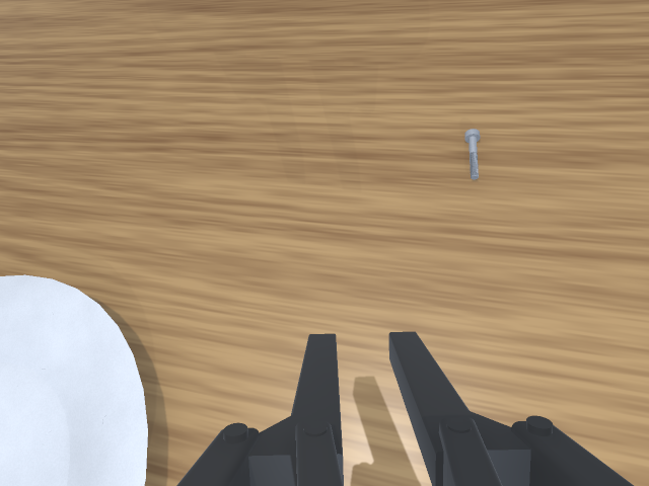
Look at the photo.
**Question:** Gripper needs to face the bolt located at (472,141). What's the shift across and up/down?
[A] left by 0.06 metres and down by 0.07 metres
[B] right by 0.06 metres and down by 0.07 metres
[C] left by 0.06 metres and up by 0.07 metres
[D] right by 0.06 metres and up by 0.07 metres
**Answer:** D

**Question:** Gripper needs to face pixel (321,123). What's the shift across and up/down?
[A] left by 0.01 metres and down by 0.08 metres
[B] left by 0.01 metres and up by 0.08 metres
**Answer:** B

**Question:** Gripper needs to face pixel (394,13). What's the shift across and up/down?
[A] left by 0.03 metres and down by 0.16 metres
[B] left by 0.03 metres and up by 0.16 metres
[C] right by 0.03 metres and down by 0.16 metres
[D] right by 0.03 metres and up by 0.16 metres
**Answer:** D

